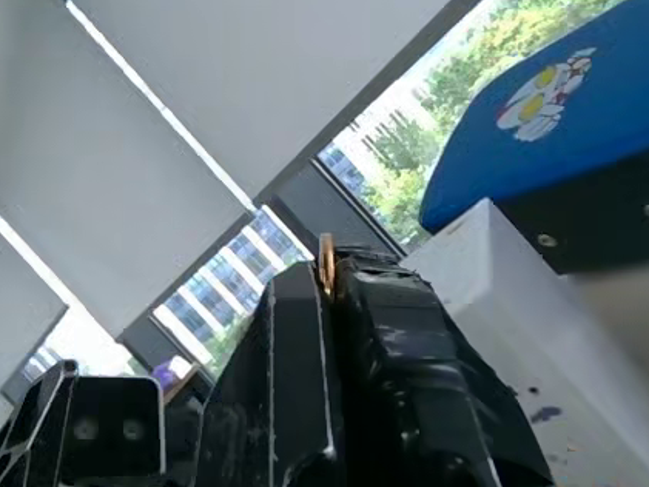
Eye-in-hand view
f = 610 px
Straight-line distance, the spot at (538,216) to the spot at (529,308)?
A: 0.203 metres B: 0.116 metres
A
Need depth of the spot at (632,441) from the camera.
A: 1.136 metres B: 2.412 metres C: 0.535 metres D: 0.252 metres
D
What's the camera depth reading for the spot at (538,216)?
A: 0.282 metres B: 0.451 metres C: 0.722 metres D: 0.176 metres
B
What's the range from the camera to the spot at (506,273)?
A: 0.606 metres B: 0.276 metres C: 0.409 metres D: 0.899 metres
B
